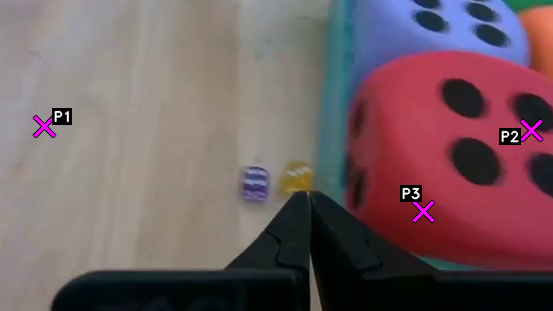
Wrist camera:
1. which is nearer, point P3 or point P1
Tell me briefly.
Of point P3 and point P1, the camera is closer to point P3.
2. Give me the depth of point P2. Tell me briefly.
From the viewpoint of this photo, point P2 is 4.2 in away.
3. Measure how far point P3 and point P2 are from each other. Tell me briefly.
The 3D distance between point P3 and point P2 comes to 2.1 in.
